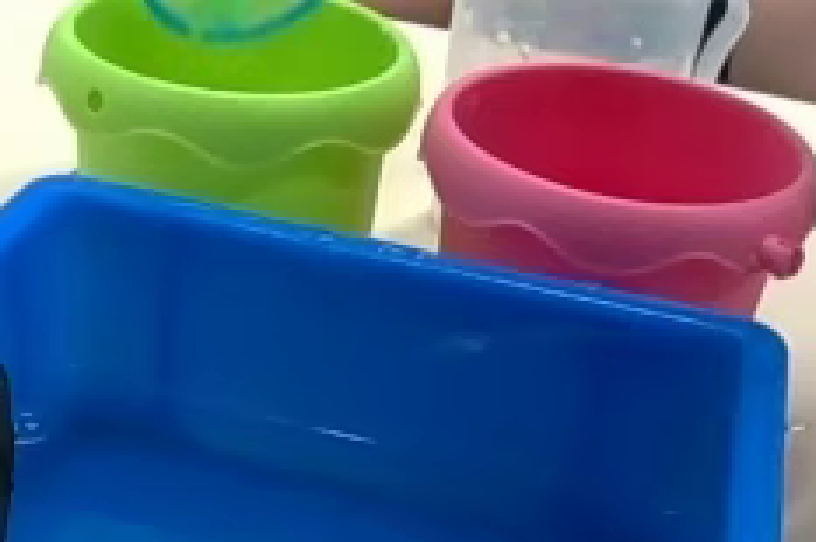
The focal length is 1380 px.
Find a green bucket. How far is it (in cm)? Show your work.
Pixel: (281, 127)
Edge pixels: (48, 51), (407, 130)
Size in pixels = sqrt((407 - 48)^2 + (130 - 51)^2) = 368 px
Physical size ≈ 10.5 cm
Depth = focal length * physical size / size in pixels = 1380 * 10.5 / 368 = 39.4 cm
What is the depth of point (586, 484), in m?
0.345
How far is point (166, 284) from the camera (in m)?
0.350
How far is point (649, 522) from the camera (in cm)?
34.4
